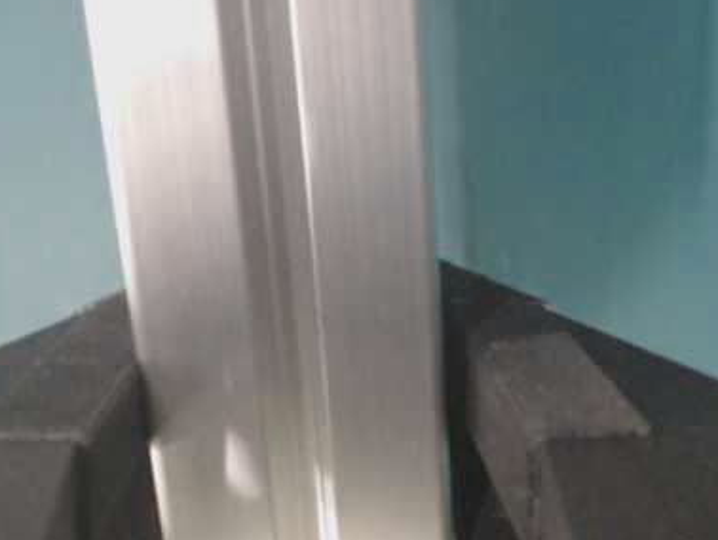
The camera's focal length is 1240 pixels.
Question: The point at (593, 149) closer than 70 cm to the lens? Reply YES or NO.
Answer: YES

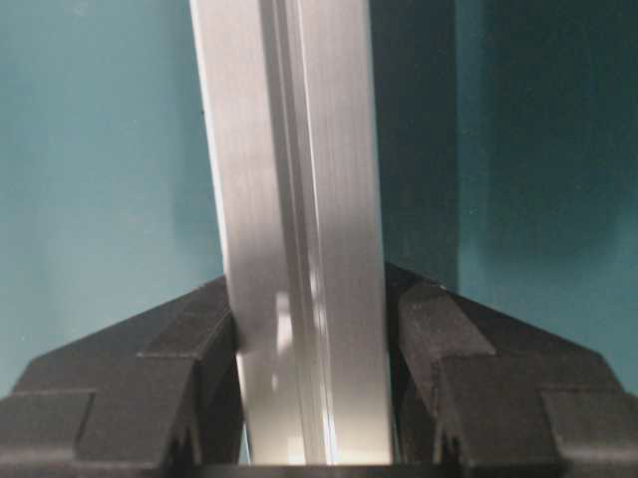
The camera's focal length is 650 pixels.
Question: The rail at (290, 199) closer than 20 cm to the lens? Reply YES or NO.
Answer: YES

